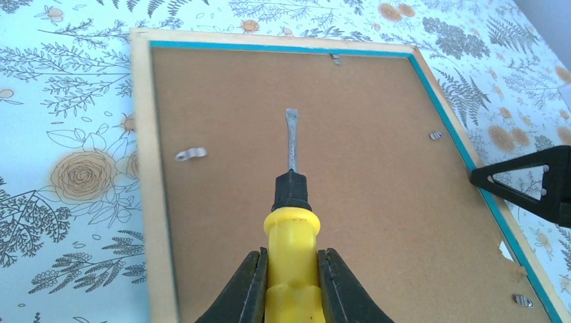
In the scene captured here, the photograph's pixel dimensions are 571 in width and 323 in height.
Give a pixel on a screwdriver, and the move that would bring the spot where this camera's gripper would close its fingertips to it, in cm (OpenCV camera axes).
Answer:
(291, 222), offset (0.0, -1.5, -0.3)

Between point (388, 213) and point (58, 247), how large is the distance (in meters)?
0.25

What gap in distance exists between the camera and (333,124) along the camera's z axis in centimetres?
28.9

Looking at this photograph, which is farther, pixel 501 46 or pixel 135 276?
pixel 501 46

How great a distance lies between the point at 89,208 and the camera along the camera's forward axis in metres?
0.20

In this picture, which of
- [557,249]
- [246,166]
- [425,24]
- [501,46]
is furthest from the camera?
[501,46]

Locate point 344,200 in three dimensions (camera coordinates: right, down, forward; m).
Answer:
(0.050, 0.035, 0.255)

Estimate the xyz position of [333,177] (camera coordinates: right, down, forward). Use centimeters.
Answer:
(4.2, 1.5, 26.1)

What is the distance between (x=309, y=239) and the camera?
3.56 inches

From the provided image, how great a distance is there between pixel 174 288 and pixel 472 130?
37.8 centimetres

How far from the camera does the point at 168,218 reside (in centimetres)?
21.1

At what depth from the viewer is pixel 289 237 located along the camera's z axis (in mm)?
89

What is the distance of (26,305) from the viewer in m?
0.17

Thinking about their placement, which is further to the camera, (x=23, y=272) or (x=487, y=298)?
(x=487, y=298)

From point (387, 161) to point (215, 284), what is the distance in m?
0.19

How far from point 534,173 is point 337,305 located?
431mm

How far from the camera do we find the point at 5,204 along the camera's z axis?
18.5 centimetres

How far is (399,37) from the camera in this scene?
41.3 cm
